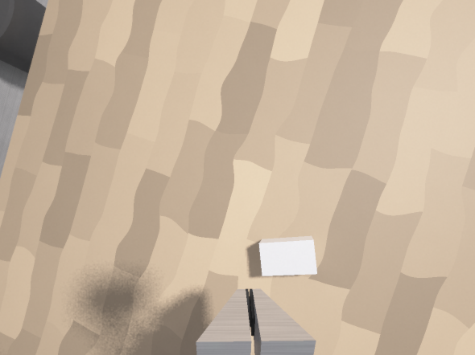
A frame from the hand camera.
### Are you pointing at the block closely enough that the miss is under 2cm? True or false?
False

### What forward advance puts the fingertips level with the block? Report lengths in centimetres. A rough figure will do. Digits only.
6

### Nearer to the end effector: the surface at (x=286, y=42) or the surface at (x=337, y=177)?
surface at (x=337, y=177)

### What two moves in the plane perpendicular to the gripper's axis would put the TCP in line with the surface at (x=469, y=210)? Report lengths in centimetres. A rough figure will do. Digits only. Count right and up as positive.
(18, 2)

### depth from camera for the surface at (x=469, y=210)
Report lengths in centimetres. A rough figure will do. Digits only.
21

